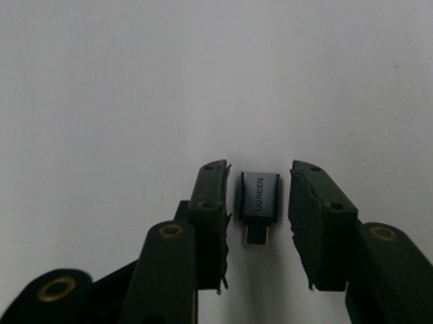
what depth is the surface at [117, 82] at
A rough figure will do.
About 0.13 m.
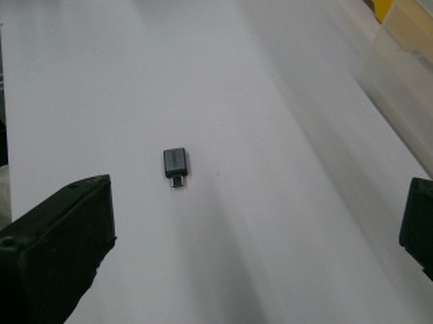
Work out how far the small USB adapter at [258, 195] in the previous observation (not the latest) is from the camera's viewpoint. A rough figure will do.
Maybe 0.11 m.
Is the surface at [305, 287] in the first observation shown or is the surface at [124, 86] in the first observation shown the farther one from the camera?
The surface at [124, 86] in the first observation shown, I'd say.
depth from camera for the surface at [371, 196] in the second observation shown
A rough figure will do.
0.19 m or so.
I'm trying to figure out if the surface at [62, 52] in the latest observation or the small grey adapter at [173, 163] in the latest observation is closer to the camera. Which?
Pretty sure it's the small grey adapter at [173, 163] in the latest observation.
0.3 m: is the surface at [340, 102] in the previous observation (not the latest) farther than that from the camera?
Nope
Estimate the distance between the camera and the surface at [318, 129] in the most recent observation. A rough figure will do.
0.21 m or so.
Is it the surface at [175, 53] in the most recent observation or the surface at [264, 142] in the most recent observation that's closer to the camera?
the surface at [264, 142] in the most recent observation
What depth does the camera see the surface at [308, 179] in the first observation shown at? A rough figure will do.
Estimated at 0.08 m.
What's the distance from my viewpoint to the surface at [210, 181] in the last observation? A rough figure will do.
0.19 m.
